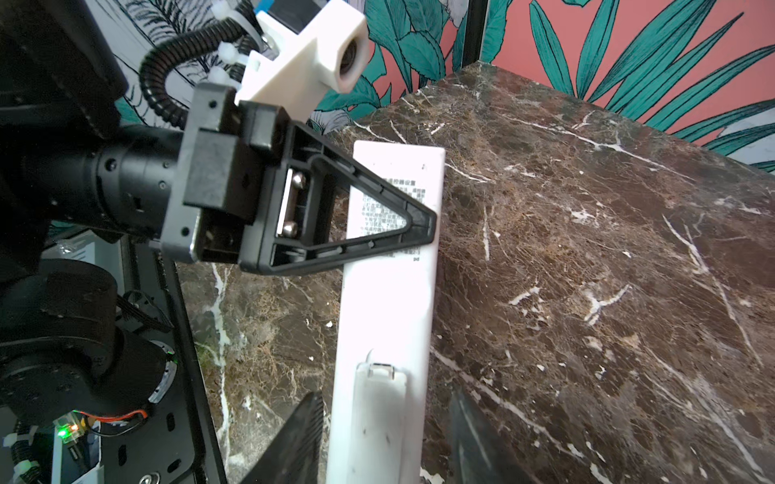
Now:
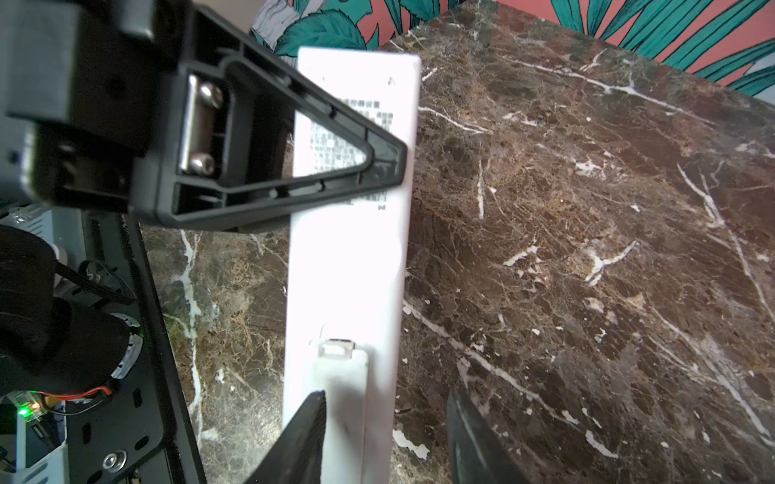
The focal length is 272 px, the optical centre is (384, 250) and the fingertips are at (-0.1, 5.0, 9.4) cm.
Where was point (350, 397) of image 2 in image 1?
[391, 413]
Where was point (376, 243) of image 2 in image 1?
[414, 290]
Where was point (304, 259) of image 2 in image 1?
[356, 301]
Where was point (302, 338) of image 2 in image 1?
[351, 363]
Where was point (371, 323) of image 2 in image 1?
[407, 351]
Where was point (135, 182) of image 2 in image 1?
[243, 242]
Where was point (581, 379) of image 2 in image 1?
[584, 414]
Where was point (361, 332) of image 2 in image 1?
[399, 358]
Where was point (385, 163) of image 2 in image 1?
[420, 227]
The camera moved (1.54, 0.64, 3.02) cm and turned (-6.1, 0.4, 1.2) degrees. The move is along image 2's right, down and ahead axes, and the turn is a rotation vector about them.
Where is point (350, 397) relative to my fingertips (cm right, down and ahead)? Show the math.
Match in image 1: (391, 413)
Lens distortion: small
With the camera's turn undone = (391, 413) rotated by (6.1, -0.4, -1.2) degrees = (392, 376)
Parallax in x = 392 - 350 = 42 px
Pixels from centre = 392 - 384 = 8 px
Depth = (focal length * move right - pixels from centre * move ahead) / parallax = (272 * 1.54 - 8 * 3.02) / 42 = (418.88 - 24.16) / 42 = 394.72 / 42 = 9.4 cm
Right of the camera ≈ -1.2 cm
Down from the camera ≈ 4.8 cm
Offset = (right, down, depth) - fingertips = (-1.2, 4.8, 9.4) - (-0.1, 5.0, 9.4) = (-1.1, -0.2, 0.0) cm
Is that point where the fingertips would close? yes
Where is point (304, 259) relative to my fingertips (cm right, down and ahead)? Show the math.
Match in image 1: (356, 301)
Lens distortion: small
With the camera's turn undone = (356, 301) rotated by (6.1, -0.4, -1.2) degrees = (355, 272)
Parallax in x = 355 - 304 = 51 px
Pixels from centre = 355 - 384 = -29 px
Depth = (focal length * move right - pixels from centre * move ahead) / parallax = (272 * 1.54 - (-29) * 3.02) / 51 = (418.88 - (-87.58)) / 51 = 506.46 / 51 = 9.9 cm
Right of the camera = (x - centre x) * depth / focal length = (304 - 384) * 9.9 / 272 = -2.9 cm
Down from the camera = (y - centre y) * depth / focal length = (259 - 250) * 9.9 / 272 = 0.3 cm
Offset = (right, down, depth) - fingertips = (-2.9, 0.3, 9.9) - (-0.1, 5.0, 9.4) = (-2.8, -4.7, 0.5) cm
Is that point where the fingertips would close? no
